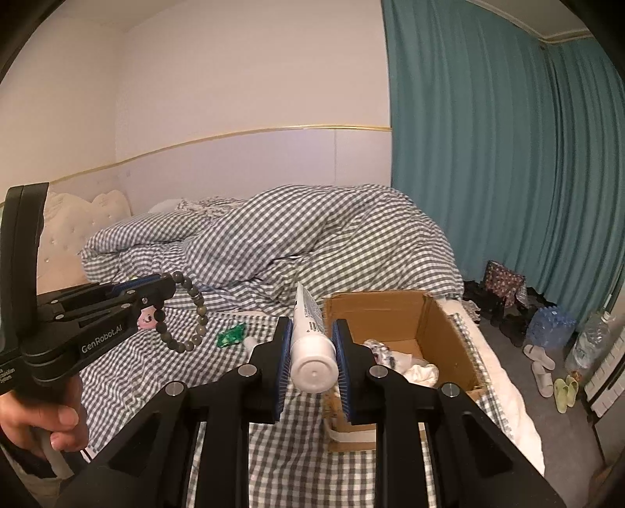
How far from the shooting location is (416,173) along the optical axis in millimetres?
1321

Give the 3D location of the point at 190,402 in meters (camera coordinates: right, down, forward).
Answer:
(-0.039, 0.045, 0.061)

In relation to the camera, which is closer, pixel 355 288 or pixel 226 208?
pixel 355 288

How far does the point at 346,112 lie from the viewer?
1.164m

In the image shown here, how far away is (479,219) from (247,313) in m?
1.646

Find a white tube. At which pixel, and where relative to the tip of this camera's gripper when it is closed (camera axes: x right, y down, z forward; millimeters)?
[313, 351], offset (-1, -2, -40)

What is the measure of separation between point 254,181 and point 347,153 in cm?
57.4

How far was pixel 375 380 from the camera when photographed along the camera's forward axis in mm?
69

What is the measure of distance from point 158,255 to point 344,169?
1063 millimetres

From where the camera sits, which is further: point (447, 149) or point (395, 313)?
point (447, 149)

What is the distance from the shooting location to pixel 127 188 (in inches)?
56.15

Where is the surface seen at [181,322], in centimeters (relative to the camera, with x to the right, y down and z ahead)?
(-39.1, 17.9, 62.8)

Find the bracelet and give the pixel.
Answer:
[188,316]

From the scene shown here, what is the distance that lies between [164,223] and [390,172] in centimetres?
119.4

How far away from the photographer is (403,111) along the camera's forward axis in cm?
114.9

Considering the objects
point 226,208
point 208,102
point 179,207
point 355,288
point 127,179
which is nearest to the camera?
point 355,288

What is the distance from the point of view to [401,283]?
0.592 m

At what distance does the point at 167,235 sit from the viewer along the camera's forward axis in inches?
28.40

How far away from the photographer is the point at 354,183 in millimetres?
1333
